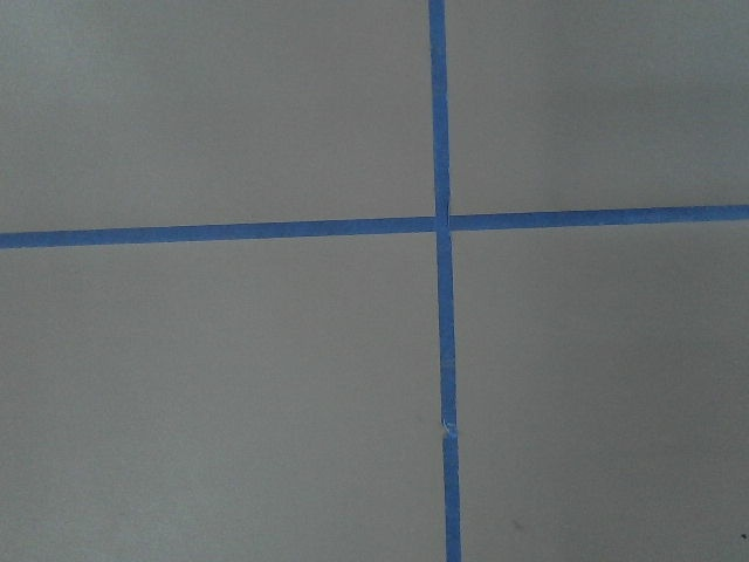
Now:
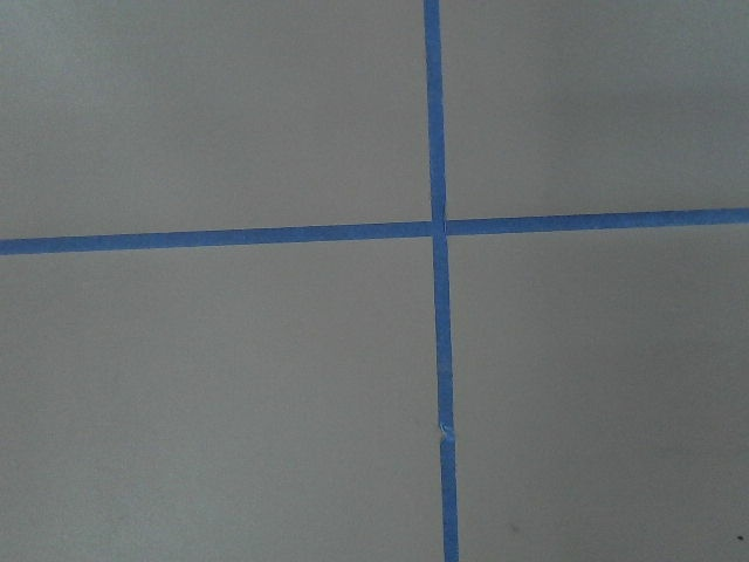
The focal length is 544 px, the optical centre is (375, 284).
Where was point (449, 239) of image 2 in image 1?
[453, 234]
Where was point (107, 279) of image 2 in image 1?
[108, 273]
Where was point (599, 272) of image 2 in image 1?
[604, 268]
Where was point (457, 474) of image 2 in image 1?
[459, 471]
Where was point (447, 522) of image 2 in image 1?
[449, 519]
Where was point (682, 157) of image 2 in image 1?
[688, 153]
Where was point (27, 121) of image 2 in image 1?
[28, 113]
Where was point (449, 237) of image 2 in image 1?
[453, 232]
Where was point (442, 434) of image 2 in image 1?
[445, 431]
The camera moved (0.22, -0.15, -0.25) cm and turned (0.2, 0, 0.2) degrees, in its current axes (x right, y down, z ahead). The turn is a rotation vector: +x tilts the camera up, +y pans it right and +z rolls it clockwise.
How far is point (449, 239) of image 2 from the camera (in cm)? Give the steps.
In image 1: (453, 234)
Lens distortion: small
Without the rotation = (453, 234) rotated by (-0.2, 0, -0.2) degrees = (453, 236)
Disparity in x = 453 - 449 = 4 px, too small to triangulate
Depth ≈ 35.5 cm
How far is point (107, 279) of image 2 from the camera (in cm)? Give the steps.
In image 1: (108, 273)
Lens distortion: small
Without the rotation = (108, 273) rotated by (-0.2, 0, -0.2) degrees = (108, 276)
Disparity in y = 276 - 279 = -3 px, too small to triangulate
Depth ≈ 36.0 cm
